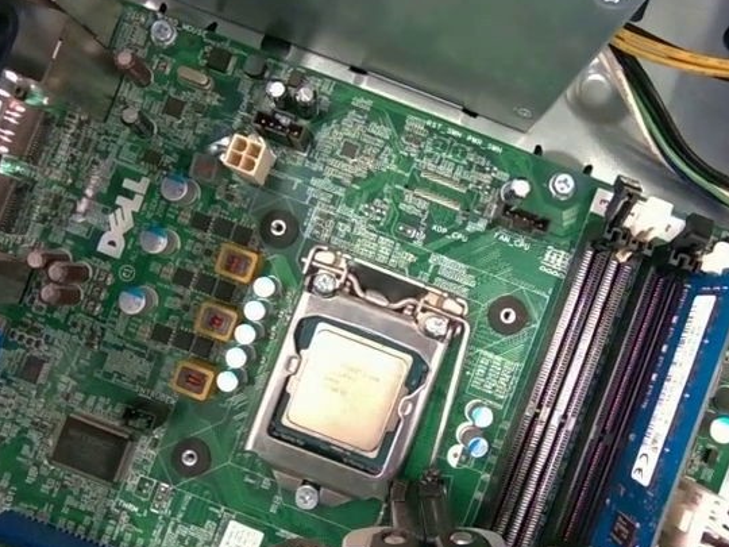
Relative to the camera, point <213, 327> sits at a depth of 6.2 in.
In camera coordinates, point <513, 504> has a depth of 6.2 in.
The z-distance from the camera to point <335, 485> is 6.2 in.
